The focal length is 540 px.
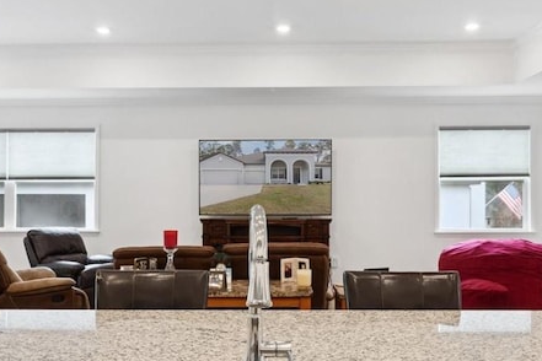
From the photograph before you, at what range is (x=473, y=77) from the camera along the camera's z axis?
5.81m

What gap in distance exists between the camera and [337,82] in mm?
5840

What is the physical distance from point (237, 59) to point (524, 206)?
3918mm

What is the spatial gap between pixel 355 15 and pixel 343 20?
15cm

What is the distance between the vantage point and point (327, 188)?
6517 mm

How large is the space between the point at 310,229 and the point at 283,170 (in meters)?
0.78

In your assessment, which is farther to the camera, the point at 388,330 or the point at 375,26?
the point at 375,26

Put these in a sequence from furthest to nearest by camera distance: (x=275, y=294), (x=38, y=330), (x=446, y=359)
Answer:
1. (x=275, y=294)
2. (x=38, y=330)
3. (x=446, y=359)

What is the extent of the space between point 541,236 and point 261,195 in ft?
11.3

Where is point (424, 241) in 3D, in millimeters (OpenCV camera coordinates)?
(1875, 746, 6622)

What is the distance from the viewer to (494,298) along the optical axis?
11.5 ft

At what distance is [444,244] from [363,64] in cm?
245

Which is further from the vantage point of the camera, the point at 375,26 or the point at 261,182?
the point at 261,182

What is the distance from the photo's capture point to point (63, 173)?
672cm

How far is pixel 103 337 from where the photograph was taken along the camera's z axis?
1.27 meters

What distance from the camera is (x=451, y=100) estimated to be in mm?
6630

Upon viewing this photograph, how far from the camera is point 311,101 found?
260 inches

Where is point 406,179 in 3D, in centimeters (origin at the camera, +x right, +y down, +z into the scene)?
(165, 0, 666)

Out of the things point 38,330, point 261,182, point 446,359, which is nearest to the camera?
point 446,359

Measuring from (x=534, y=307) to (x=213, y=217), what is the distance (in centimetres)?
381

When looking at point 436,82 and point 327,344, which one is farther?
point 436,82

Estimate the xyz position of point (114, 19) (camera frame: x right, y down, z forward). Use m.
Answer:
(-1.43, -1.47, 4.99)

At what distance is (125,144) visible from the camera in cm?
668
